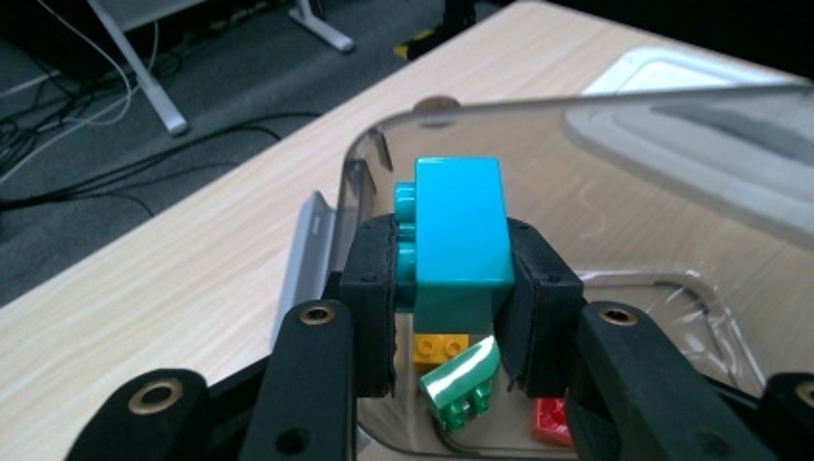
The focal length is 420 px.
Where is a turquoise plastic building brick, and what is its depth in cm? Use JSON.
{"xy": [454, 264], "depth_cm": 8.8}
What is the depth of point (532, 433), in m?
0.226
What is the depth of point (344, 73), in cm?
163.7
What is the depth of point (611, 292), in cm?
27.2
